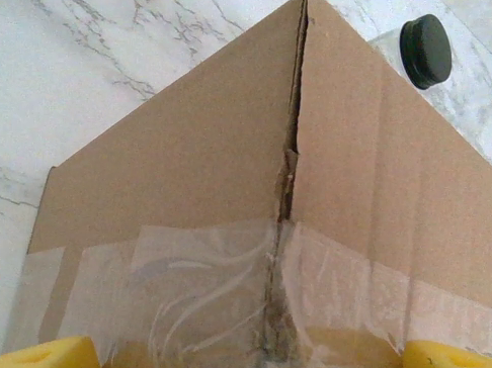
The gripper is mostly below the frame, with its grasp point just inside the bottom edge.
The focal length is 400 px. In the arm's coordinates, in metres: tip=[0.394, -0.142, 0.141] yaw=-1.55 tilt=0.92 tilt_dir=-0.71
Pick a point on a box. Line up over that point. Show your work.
Box: pixel (193, 159)
Where the gripper would land: (246, 361)
Error right in the picture: about -0.013 m
Error up in the picture: about 0.048 m
Picture right, in the arm's axes = (cos(yaw), sin(yaw)) = (cos(-1.55), sin(-1.55)) = (0.021, -1.000)
Picture up, in the arm's axes = (-sin(yaw), cos(yaw)) = (1.000, 0.021)
Move = error right * picture right + error up * picture up = -0.013 * (0.021, -1.000) + 0.048 * (1.000, 0.021) = (0.048, 0.014) m
New position = tip + move = (0.394, -0.142) + (0.048, 0.014) = (0.442, -0.128) m
Distance to move = sqrt(0.048^2 + 0.014^2) = 0.050 m
Lined up before the move (within 0.02 m)? 0.050 >= 0.02, so no
